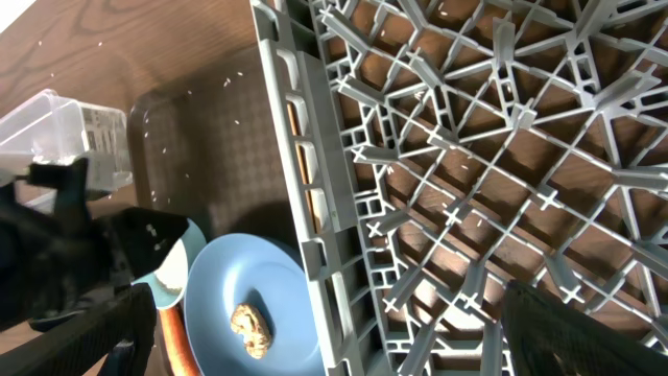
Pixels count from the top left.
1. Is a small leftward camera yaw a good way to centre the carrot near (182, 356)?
Yes
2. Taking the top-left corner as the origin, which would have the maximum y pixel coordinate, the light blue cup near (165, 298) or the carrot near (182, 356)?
The carrot
